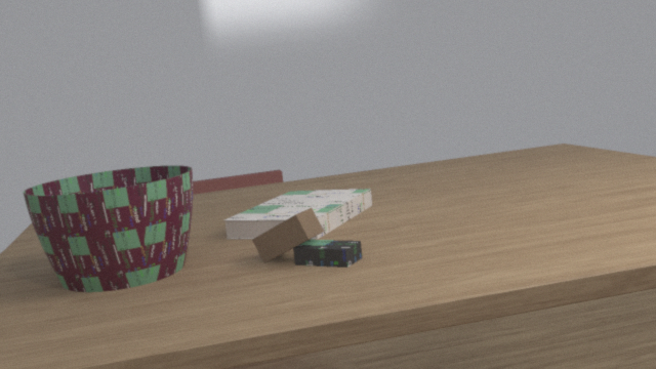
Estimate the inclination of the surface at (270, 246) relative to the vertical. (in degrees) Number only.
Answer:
0
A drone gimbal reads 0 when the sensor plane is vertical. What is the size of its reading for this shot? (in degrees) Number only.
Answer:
9
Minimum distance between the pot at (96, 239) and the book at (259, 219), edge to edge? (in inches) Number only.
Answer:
3.8
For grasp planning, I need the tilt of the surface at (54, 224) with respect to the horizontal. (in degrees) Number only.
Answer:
81
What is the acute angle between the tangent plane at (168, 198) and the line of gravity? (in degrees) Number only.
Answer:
7
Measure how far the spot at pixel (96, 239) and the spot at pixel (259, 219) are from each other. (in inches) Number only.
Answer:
11.5
